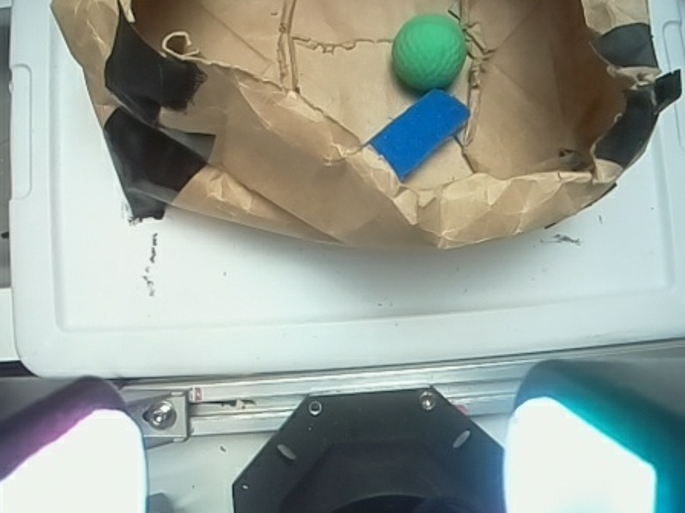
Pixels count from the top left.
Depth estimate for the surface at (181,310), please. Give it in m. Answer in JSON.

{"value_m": 0.284}

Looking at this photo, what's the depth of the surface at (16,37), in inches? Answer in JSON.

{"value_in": 11.1}

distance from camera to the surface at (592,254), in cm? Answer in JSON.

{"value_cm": 29.7}

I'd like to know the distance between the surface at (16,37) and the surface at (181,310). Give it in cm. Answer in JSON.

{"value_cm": 19.9}

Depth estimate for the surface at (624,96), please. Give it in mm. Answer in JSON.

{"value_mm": 188}

